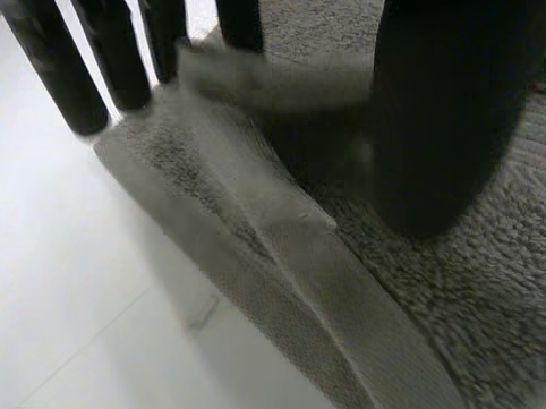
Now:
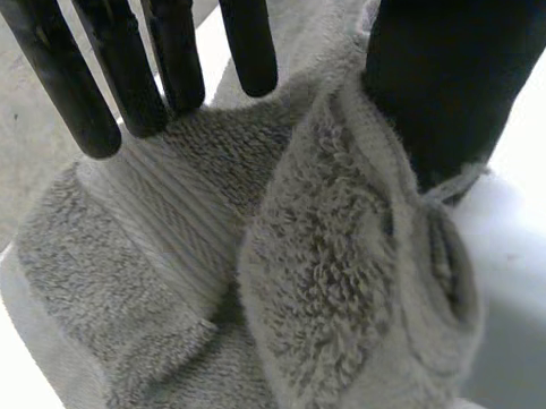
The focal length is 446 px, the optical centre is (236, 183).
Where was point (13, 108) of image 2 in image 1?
out of view
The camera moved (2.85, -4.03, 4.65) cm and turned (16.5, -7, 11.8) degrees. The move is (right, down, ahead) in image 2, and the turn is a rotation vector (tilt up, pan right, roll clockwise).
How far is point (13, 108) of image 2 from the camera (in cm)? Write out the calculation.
Match in image 1: out of view, so can't triangulate
Estimated depth ~ 57.1 cm
